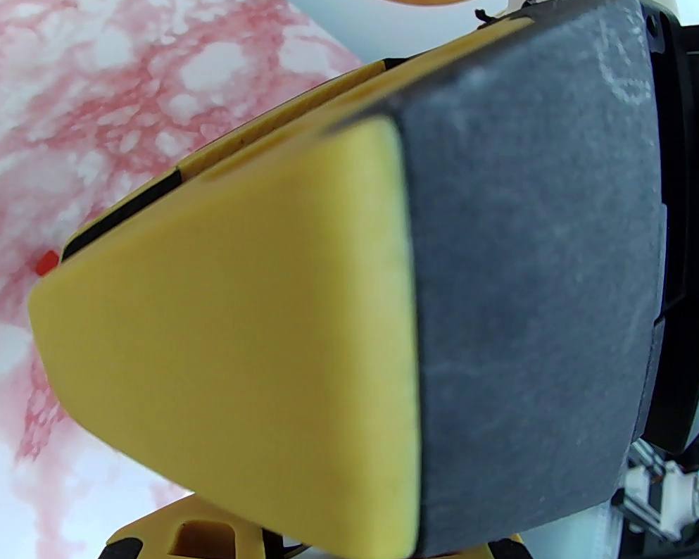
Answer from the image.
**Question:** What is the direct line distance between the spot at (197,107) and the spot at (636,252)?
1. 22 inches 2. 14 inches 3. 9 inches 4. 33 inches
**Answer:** 2

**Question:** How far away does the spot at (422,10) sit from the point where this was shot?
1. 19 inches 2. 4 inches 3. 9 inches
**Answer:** 1

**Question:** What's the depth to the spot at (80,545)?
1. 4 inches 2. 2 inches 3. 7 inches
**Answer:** 3

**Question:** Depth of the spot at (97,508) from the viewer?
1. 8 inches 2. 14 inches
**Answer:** 1

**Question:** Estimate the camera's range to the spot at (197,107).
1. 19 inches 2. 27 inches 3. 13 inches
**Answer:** 3

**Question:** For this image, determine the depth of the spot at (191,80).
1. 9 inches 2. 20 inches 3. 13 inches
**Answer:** 3

